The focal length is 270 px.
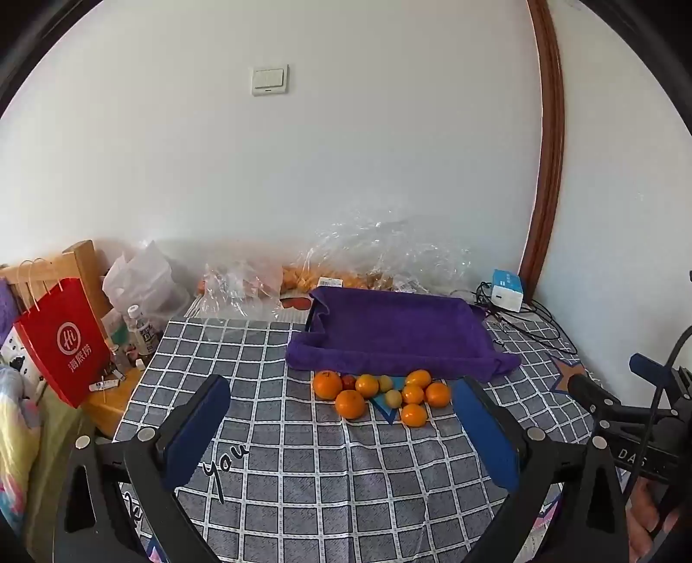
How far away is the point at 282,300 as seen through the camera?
59.7cm

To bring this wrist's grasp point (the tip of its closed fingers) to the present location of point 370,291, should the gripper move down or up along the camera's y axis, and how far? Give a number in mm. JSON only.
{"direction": "up", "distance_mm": 55}

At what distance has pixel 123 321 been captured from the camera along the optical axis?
0.570 meters

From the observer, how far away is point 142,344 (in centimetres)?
47.2

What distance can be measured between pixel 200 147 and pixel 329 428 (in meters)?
0.688

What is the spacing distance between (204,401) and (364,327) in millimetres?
443

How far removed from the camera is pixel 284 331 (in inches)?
19.12

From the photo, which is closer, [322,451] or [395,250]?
[322,451]

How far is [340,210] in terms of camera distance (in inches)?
25.21

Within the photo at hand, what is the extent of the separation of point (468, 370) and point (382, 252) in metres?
0.367

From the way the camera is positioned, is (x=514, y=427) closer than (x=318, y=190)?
Yes

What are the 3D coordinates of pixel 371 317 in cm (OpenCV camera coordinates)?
(6.0, 3.4, 54.6)

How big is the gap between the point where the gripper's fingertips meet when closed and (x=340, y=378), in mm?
255

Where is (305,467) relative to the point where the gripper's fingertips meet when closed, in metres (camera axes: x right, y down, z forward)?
(-0.043, 0.160, 0.135)

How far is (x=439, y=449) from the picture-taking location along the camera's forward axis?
289 mm

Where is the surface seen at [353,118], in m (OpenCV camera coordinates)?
(0.026, -0.436, 0.527)

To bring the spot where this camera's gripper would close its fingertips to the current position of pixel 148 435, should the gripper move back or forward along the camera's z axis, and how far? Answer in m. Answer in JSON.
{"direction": "back", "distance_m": 0.071}

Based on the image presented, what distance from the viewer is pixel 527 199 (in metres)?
0.634

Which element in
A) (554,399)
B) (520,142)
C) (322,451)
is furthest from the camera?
(520,142)

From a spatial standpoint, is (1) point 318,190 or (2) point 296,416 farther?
(1) point 318,190

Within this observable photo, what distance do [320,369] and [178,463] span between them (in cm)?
35.8

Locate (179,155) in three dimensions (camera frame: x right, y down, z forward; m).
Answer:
(-0.429, -0.383, 0.528)

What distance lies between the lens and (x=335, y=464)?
0.273 meters

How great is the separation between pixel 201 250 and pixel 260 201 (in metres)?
0.221

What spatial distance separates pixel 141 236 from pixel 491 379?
956mm

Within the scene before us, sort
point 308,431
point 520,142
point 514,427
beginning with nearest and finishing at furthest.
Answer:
point 514,427
point 308,431
point 520,142

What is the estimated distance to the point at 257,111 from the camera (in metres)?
0.499
